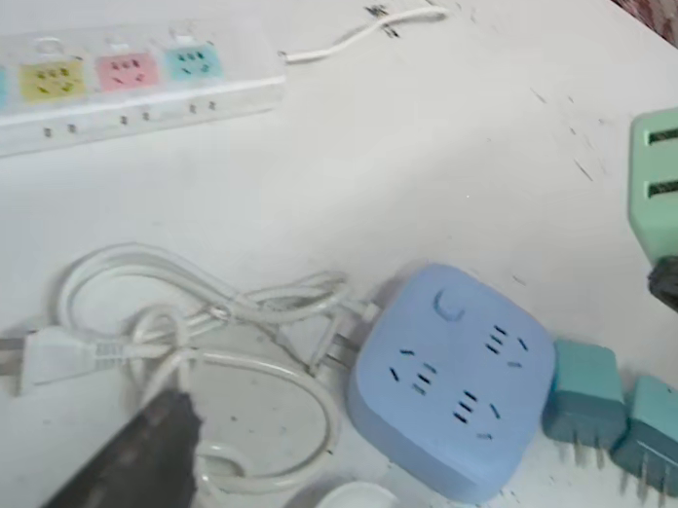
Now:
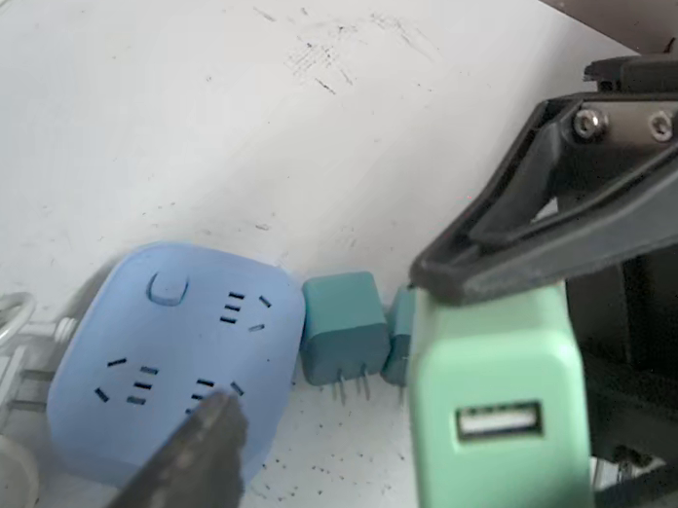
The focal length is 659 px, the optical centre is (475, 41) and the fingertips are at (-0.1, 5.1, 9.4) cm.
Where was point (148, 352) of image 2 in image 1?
[430, 353]
